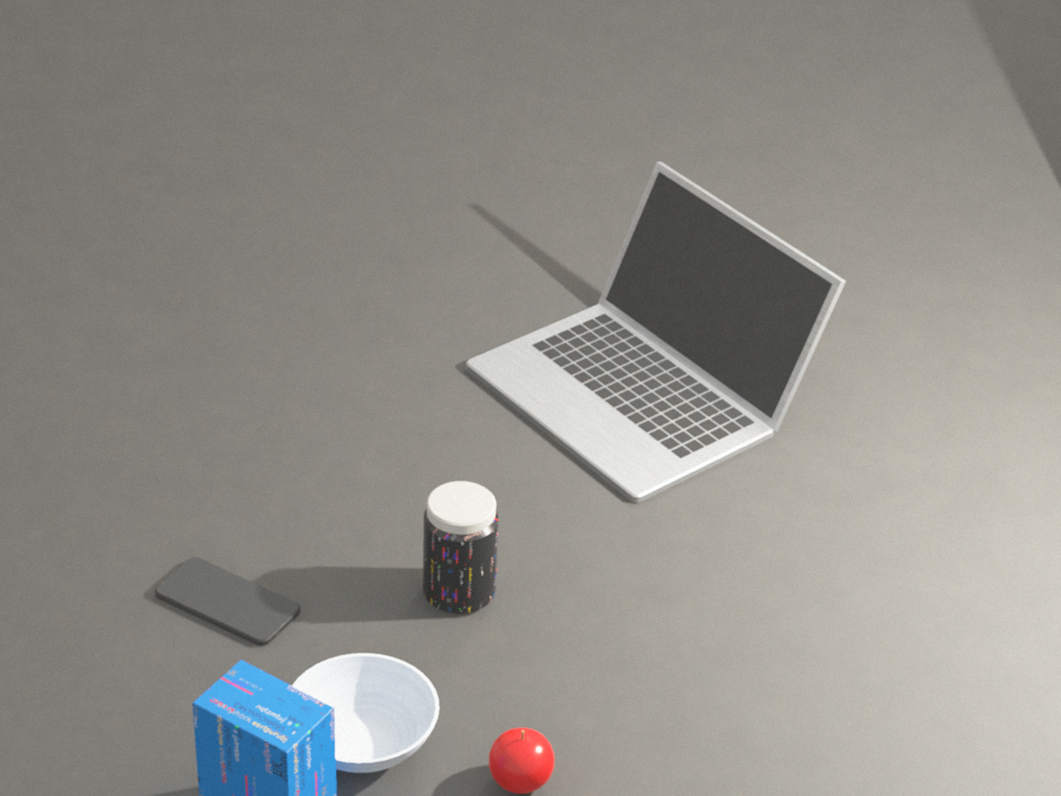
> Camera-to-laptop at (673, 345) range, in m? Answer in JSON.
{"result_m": 2.63}
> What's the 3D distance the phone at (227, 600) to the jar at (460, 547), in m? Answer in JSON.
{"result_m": 0.25}
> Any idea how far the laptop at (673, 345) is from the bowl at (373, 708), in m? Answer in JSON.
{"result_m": 0.67}
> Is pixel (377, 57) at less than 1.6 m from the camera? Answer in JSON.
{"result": false}
